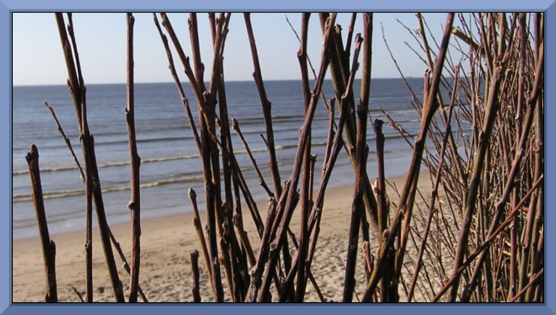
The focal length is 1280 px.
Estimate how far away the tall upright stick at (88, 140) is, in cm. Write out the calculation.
Edges: (60, 12), (115, 299)
Actual size ≈ 31.0 cm
Size in pixels = √((115 − 60)² + (299 − 12)²) = 292 px
Distance = focal length × actual size / size in pixels = 1280 × 31.0 / 292 = 135.9 cm
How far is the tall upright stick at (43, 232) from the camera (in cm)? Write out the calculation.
Edges: (32, 144), (54, 302)
Actual size ≈ 16.4 cm
Size in pixels = √((54 − 32)² + (302 − 144)²) = 160 px
Distance = focal length × actual size / size in pixels = 1280 × 16.4 / 160 = 131.2 cm
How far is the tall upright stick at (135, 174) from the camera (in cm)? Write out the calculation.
Edges: (131, 14), (137, 300)
Actual size ≈ 31.0 cm
Size in pixels = √((137 − 131)² + (300 − 14)²) = 286 px
Distance = focal length × actual size / size in pixels = 1280 × 31.0 / 286 = 138.7 cm
